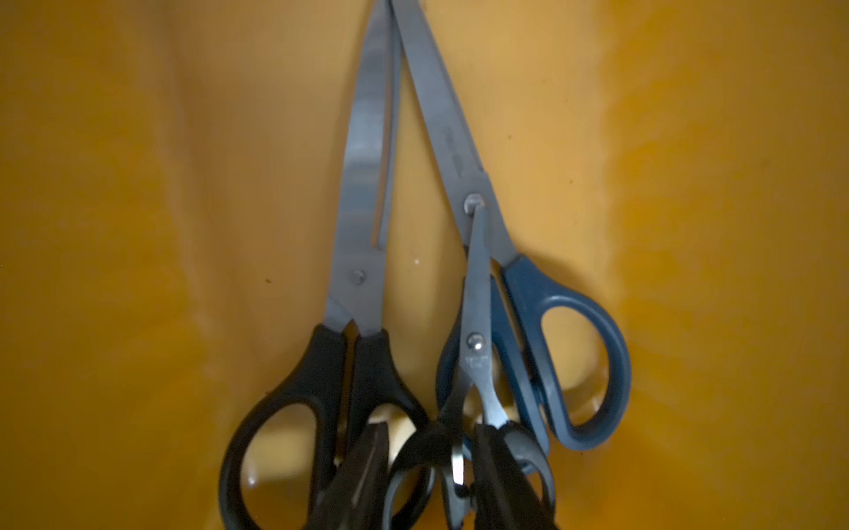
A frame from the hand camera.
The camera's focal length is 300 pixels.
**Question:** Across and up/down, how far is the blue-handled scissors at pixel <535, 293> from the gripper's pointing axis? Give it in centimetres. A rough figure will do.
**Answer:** 4 centimetres to the right, 3 centimetres up

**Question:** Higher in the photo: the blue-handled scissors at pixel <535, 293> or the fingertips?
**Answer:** the blue-handled scissors at pixel <535, 293>

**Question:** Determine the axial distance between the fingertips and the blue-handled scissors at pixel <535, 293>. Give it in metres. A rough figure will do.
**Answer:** 0.03 metres

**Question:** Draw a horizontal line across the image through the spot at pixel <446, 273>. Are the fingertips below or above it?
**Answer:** below

